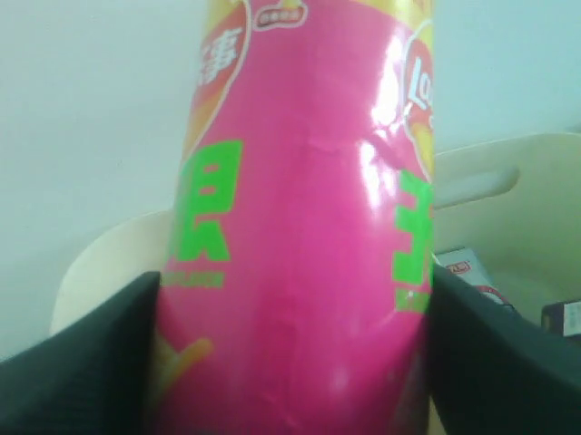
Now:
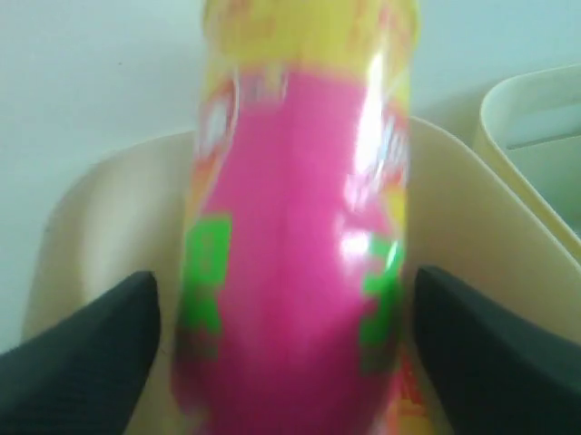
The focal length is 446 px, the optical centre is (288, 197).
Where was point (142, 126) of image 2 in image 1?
[133, 208]
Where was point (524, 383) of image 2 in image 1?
on the gripper
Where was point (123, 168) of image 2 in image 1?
[118, 239]
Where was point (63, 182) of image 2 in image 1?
[70, 252]
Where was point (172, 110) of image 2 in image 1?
[157, 195]
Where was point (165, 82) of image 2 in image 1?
[151, 176]
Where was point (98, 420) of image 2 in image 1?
on the gripper
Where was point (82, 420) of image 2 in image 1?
on the gripper
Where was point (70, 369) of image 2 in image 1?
on the gripper
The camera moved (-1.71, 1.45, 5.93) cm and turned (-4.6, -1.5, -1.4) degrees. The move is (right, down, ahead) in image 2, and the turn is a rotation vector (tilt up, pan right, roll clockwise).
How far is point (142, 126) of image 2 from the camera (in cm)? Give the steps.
Match in image 1: (133, 208)
Lens distortion: small
Without the rotation = (133, 208) rotated by (4.6, 1.5, 1.4) degrees = (146, 169)
Shift in y = 169 - 126 = 43 px
Pixels from centre = 169 - 197 = -28 px
Depth = (focal length · move down - pixels from centre · move ahead) / shift = (446 · 1.45 - (-28) · 5.93) / 43 = (646.7 - (-166.04)) / 43 = 812.74 / 43 = 18.9 cm
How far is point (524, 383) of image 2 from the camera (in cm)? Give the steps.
Match in image 1: it moves with the camera, so can't triangulate
Depth ≈ 7.1 cm
